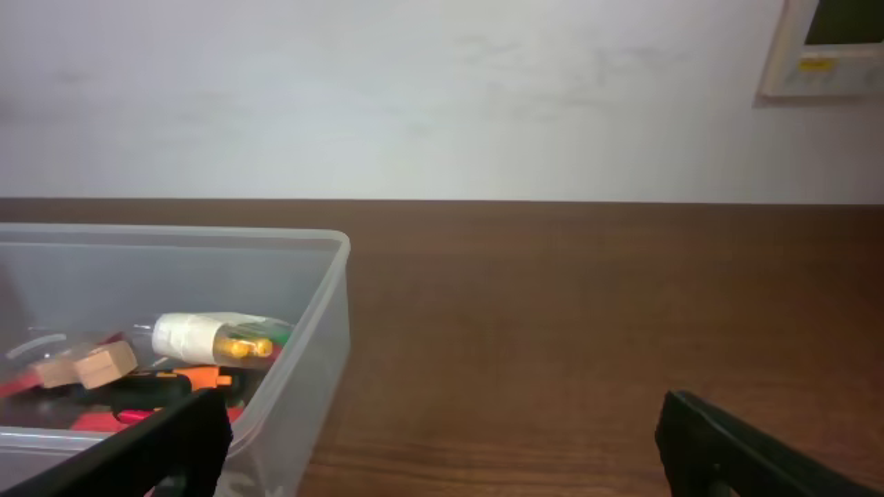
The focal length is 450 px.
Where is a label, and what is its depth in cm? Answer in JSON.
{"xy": [185, 332], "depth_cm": 29.8}
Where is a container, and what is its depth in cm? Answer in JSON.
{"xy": [90, 276], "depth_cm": 36.3}
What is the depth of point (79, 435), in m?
0.18
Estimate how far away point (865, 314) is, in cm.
39.1
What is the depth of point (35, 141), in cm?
63.5
